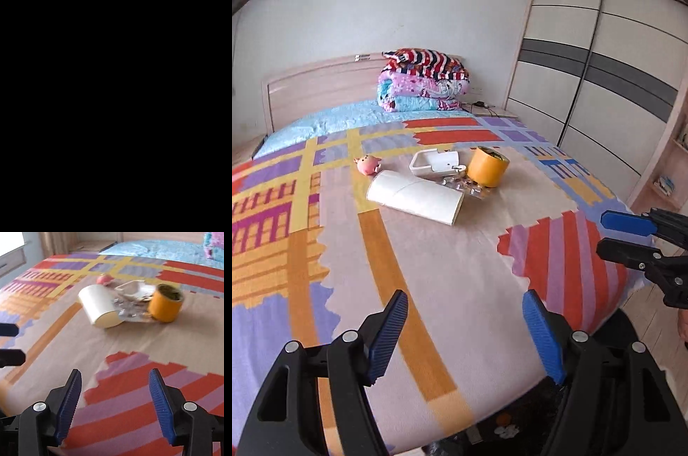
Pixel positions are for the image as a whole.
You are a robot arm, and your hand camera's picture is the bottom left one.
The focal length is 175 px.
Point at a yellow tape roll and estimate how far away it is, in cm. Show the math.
Pixel: (165, 305)
Edges: (152, 297), (180, 310)
Apparent size = √((180 - 152)² + (310 - 297)²) = 31 px
True size ≈ 4.3 cm
Depth = focal length × true size / apparent size = 175 × 4.3 / 31 = 24.3 cm
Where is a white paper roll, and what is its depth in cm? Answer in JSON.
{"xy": [100, 310], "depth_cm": 23.7}
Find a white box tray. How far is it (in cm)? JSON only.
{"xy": [133, 287], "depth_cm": 30.3}
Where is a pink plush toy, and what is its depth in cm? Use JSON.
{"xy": [104, 279], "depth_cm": 33.0}
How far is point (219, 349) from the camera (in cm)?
20.0
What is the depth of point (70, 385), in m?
0.09
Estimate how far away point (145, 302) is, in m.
0.26
